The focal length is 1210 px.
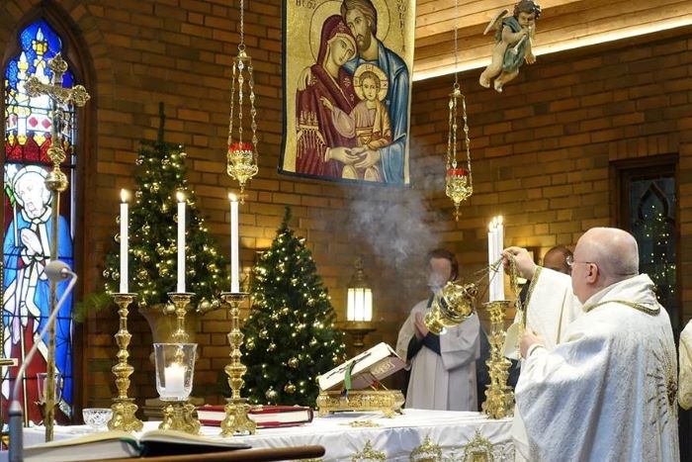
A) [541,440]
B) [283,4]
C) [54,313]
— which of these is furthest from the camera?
[283,4]

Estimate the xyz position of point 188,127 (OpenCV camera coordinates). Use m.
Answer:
(-1.18, -0.78, 9.02)

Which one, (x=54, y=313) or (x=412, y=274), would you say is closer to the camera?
(x=54, y=313)

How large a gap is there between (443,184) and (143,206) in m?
3.68

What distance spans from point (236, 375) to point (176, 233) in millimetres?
3655

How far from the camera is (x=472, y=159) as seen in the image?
10.6 metres

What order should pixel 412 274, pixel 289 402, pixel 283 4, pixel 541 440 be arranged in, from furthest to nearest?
1. pixel 412 274
2. pixel 289 402
3. pixel 283 4
4. pixel 541 440

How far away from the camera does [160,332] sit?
7906 millimetres

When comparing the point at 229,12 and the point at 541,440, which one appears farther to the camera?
the point at 229,12

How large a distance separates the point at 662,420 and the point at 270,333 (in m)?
4.09

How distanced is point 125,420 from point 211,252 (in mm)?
3586

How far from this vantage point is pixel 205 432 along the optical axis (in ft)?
15.0

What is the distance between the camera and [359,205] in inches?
407

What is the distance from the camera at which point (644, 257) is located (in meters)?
9.36

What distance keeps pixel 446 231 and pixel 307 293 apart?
270cm

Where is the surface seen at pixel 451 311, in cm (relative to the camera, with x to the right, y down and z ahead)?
(44, 33, 504)

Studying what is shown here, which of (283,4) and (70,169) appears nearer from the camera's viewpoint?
(283,4)

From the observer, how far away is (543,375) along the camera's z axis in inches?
177

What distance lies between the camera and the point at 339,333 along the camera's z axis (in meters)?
8.51

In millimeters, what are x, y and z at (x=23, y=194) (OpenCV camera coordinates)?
(-2189, -248, 8180)

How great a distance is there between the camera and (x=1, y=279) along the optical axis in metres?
3.97

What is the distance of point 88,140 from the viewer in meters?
8.48

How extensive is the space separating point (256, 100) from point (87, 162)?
1.62 meters
